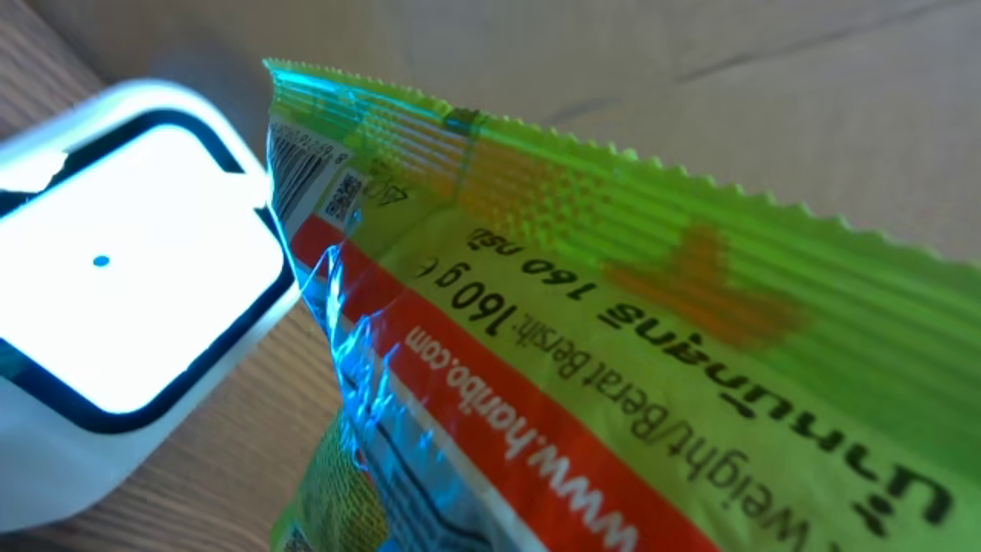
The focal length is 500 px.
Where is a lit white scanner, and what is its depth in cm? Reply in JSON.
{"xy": [115, 292], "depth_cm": 12.4}
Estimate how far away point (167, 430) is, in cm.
13.7
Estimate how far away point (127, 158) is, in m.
0.125
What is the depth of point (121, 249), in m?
0.125
